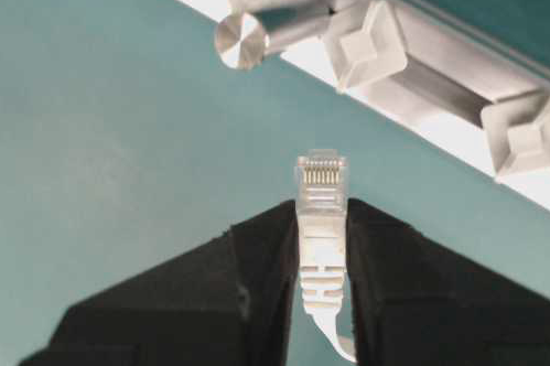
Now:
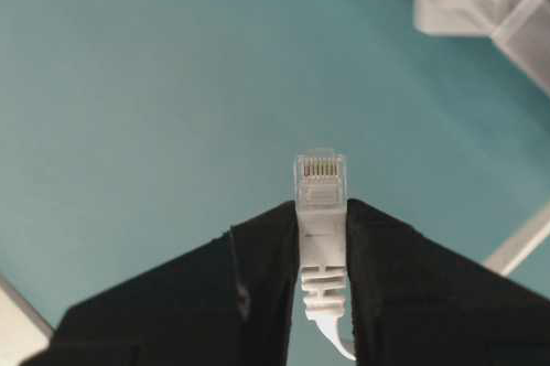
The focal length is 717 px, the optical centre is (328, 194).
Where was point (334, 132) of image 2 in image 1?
[78, 96]
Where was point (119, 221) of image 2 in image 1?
out of view
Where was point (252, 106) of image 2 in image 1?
[11, 93]
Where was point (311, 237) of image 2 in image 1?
moved
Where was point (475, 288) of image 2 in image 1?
on the gripper
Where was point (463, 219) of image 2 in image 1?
[196, 139]
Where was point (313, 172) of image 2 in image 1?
moved
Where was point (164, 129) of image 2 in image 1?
out of view
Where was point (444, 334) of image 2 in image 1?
on the gripper
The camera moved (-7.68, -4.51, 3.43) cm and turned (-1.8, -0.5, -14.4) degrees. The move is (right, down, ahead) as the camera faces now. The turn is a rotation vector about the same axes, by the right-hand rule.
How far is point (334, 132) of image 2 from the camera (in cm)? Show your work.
Same point in image 1: (78, 96)
Lens distortion: small
Without the rotation = (78, 96) rotated by (1.8, 0.5, 14.4) degrees = (119, 15)
Disparity in x = 119 - 334 = -215 px
Pixels from centre = 119 - 328 = -209 px
Depth = (focal length * move right - pixels from centre * move ahead) / disparity = (717 * (-7.68) - (-209) * 3.43) / (-215) = (-5506.56 - (-716.87)) / (-215) = -4789.69 / (-215) = 22.3 cm
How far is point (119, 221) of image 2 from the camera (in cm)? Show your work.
Same point in image 1: out of view, so can't triangulate
Depth: about 26.0 cm
